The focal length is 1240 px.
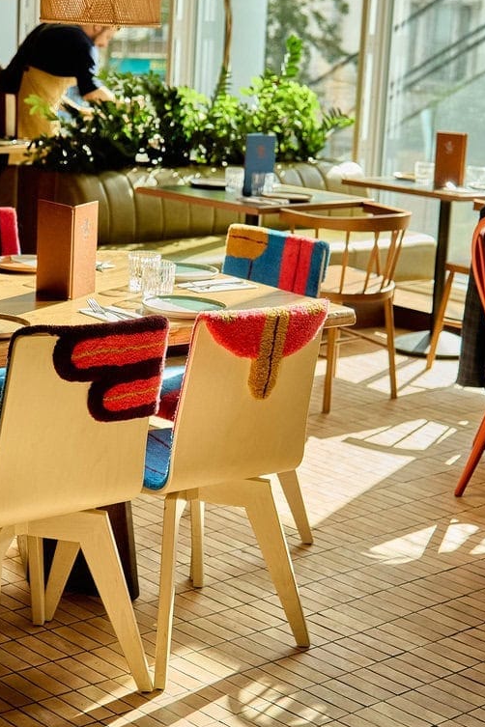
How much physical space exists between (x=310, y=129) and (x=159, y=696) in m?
5.26

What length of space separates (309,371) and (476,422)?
105 inches

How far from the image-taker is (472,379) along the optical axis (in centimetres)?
491

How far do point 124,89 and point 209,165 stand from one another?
0.66 metres

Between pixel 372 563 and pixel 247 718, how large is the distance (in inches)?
42.4

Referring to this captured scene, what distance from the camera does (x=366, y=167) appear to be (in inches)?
336

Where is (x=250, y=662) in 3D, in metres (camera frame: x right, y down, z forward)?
(0.02, 0.78, 3.26)

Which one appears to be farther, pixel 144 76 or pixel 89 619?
pixel 144 76

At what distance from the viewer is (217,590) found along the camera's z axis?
12.2 feet

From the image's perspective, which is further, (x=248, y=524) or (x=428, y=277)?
(x=428, y=277)

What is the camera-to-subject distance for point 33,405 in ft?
8.63

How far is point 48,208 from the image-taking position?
3.44 metres

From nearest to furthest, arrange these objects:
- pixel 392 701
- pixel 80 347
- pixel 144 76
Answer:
pixel 80 347
pixel 392 701
pixel 144 76

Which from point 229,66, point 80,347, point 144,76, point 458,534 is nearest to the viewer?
point 80,347

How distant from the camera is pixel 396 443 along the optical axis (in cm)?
521

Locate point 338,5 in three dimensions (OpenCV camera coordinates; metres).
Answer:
(0.67, -2.52, 8.63)

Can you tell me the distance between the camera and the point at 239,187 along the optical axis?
618cm

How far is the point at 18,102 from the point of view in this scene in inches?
320

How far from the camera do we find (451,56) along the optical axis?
8066mm

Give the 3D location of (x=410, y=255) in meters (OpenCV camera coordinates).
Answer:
(1.03, -0.67, 7.60)

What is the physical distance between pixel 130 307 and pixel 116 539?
2.15 feet

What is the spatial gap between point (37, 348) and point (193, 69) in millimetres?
7401

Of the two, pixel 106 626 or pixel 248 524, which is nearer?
pixel 106 626
